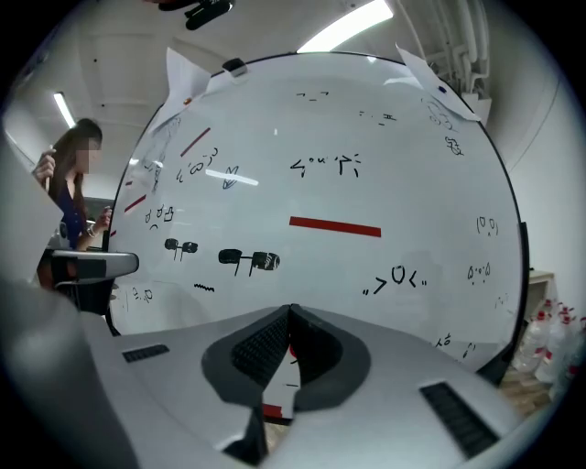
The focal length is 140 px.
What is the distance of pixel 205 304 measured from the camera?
156mm

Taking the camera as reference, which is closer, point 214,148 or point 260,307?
point 260,307

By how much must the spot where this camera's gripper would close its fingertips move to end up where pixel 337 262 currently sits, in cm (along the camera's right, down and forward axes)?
(5.5, -2.4, 3.6)

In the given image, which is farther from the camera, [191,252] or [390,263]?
[191,252]

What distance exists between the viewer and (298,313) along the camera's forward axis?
0.094 metres

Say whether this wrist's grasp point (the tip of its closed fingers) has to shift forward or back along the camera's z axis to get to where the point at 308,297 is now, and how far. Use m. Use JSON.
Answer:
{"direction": "forward", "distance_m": 0.035}

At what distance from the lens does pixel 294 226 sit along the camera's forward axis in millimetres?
155

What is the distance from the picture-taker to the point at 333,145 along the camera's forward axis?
165 mm

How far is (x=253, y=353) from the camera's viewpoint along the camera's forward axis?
64mm

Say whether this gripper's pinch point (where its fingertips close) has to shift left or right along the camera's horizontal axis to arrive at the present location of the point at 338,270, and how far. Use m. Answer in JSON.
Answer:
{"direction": "right", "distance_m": 0.055}

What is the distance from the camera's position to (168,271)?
0.565 feet

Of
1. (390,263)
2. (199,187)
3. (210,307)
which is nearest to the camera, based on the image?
(390,263)

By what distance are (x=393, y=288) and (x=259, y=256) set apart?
0.157m

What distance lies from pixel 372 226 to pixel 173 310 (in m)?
0.307

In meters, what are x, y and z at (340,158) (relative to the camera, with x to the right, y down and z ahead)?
(0.061, -0.100, 0.161)

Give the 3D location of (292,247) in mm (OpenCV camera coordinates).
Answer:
(-1, 13, 152)

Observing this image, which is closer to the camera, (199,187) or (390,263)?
(390,263)

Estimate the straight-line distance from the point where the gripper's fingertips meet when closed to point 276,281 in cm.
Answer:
4.4

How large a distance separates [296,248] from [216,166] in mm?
179

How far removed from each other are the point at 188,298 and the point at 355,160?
0.298 m

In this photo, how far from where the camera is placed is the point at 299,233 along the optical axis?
6.04 inches

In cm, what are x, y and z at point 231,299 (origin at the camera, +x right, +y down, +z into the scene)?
(-7.6, 7.7, 15.2)

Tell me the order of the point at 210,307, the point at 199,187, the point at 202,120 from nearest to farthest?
1. the point at 210,307
2. the point at 199,187
3. the point at 202,120

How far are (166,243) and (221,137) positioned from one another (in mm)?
204

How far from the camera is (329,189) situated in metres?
0.157

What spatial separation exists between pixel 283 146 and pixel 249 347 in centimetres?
22.1

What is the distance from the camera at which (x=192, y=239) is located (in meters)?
0.173
